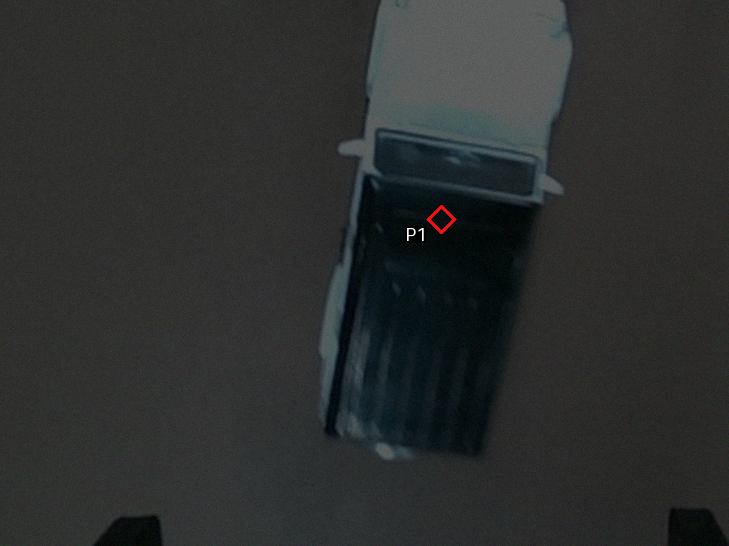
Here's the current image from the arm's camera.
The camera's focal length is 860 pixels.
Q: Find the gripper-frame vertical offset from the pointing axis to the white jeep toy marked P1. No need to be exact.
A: Up: 6 cm
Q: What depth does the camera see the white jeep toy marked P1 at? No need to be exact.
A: Approximately 21 cm
